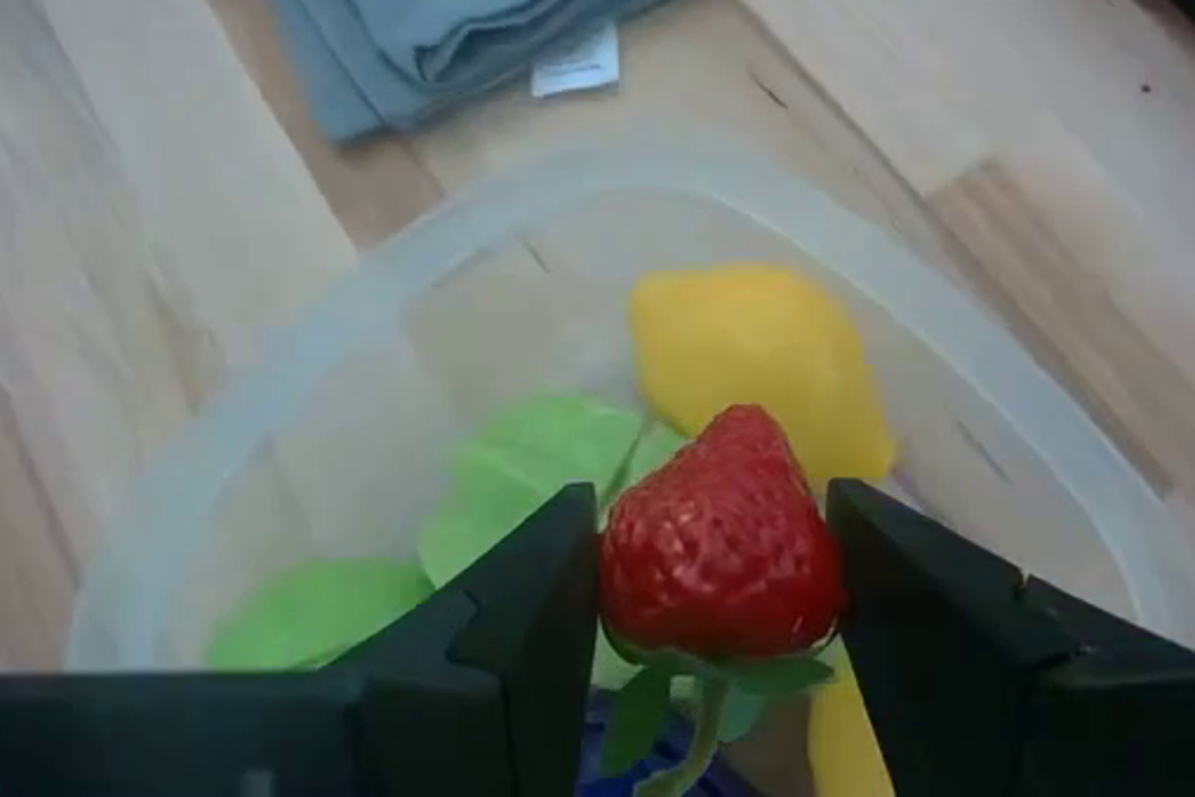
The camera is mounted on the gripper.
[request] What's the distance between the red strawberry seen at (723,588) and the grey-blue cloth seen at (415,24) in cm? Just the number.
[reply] 18.1
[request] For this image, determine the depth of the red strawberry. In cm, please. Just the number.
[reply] 8.7
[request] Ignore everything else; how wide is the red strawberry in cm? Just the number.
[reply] 3.0
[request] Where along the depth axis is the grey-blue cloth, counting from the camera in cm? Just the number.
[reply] 20.4
